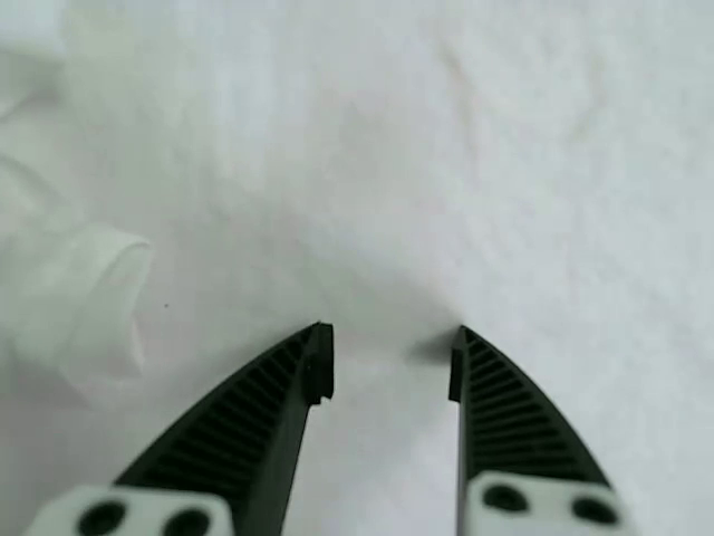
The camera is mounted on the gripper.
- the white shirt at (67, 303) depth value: 0.136 metres
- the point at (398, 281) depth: 0.142 metres
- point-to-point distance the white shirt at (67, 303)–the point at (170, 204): 0.038 metres
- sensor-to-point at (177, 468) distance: 0.087 metres
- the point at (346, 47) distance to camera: 0.129 metres
